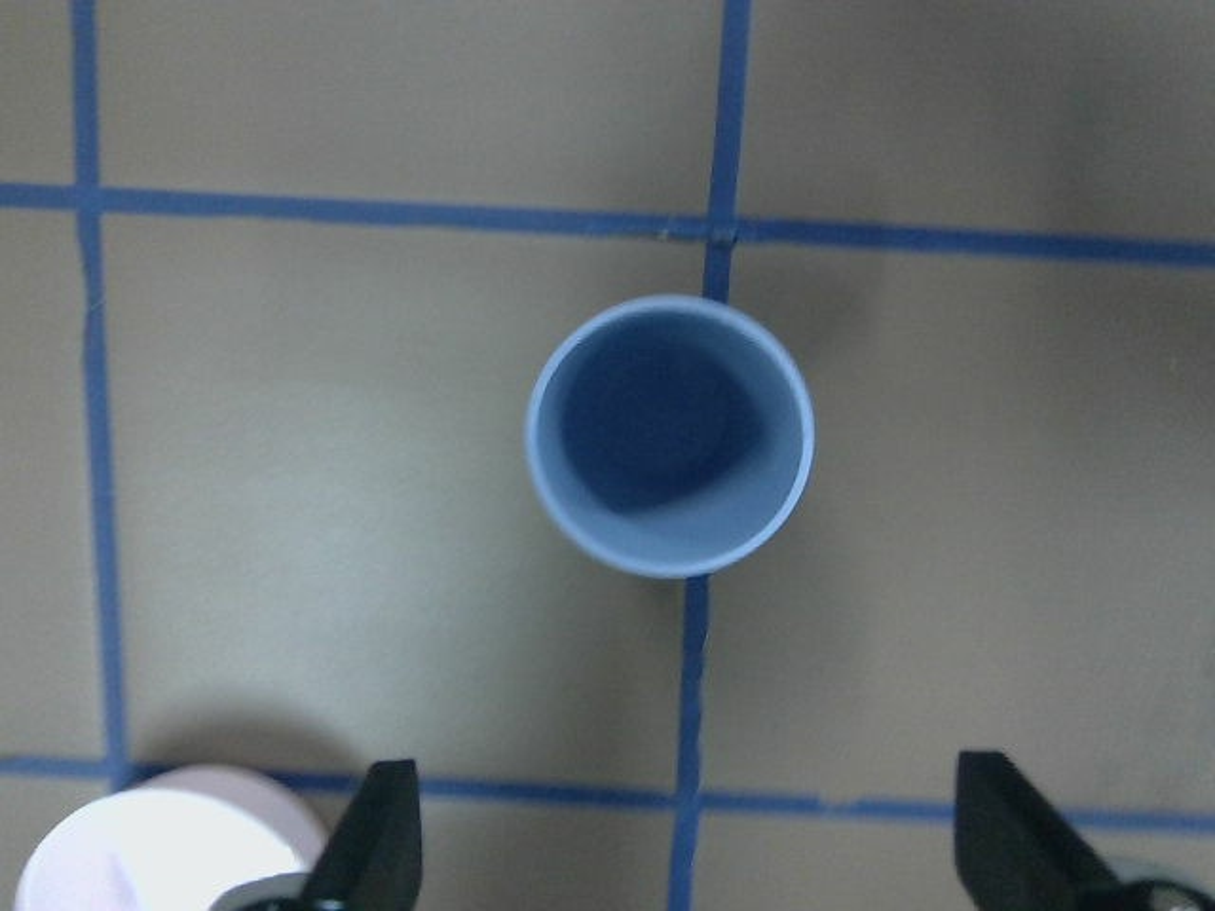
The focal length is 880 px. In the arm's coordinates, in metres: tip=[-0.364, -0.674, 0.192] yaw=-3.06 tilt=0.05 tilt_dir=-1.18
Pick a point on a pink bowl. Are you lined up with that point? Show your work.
Pink bowl: pixel (160, 851)
Spot straight below the gripper: (655, 570)
Gap right in the image ≈ -0.210 m
Gap up in the image ≈ -0.117 m
Image right, in the arm's axes = (cos(yaw), sin(yaw)) = (cos(-3.06), sin(-3.06)) = (-0.997, -0.082)
Image up, in the arm's axes = (-sin(yaw), cos(yaw)) = (0.082, -0.997)
Move = gap right · image right + gap up · image up = -0.210 · (-0.997, -0.082) + (-0.117) · (0.082, -0.997) = (0.200, 0.134) m
Goal = tip + move = (-0.364, -0.674) + (0.200, 0.134) = (-0.164, -0.540) m
Length of the move = √(0.200² + 0.134²) = 0.241 m
Lined up (within 0.02 m)? 0.241 ≥ 0.02, so no
